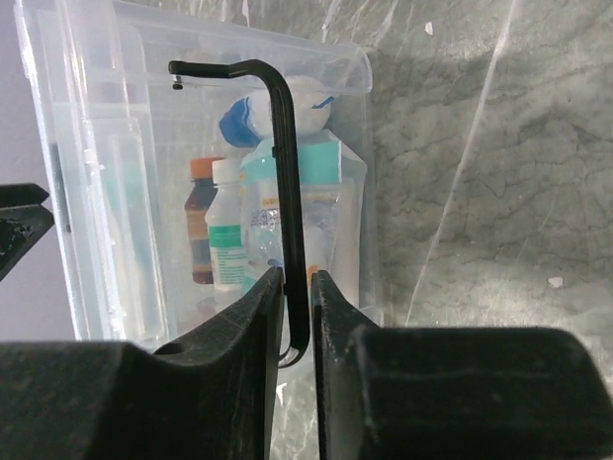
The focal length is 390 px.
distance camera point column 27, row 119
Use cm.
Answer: The camera is 64.1 cm from point column 27, row 119.
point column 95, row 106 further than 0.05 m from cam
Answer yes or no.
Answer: Yes.
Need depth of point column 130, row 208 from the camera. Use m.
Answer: I'd estimate 0.114 m.
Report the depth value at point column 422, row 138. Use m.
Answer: Looks like 0.165 m.
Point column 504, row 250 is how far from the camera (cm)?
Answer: 14.1 cm.
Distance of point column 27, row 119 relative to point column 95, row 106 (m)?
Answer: It comes to 0.676 m.
